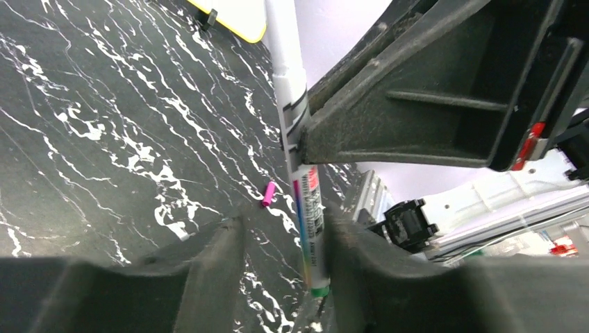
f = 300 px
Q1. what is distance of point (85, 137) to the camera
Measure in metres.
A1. 0.296 metres

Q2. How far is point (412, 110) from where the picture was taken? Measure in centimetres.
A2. 10.8 centimetres

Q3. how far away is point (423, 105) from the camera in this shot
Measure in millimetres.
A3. 109 millimetres

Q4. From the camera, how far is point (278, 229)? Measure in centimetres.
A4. 44.0 centimetres

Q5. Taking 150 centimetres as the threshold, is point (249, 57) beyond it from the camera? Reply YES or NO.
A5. NO

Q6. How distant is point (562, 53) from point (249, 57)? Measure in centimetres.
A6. 60.6 centimetres

